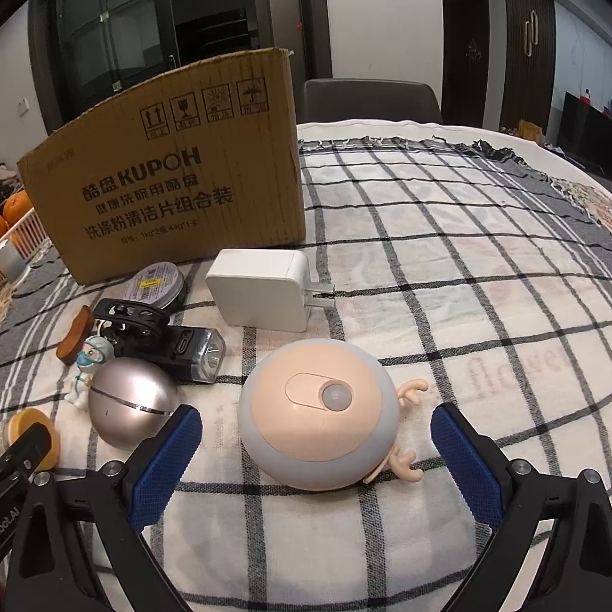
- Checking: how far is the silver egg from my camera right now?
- about 11.5 cm
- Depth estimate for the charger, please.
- about 14.7 cm
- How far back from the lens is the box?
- about 16.4 cm
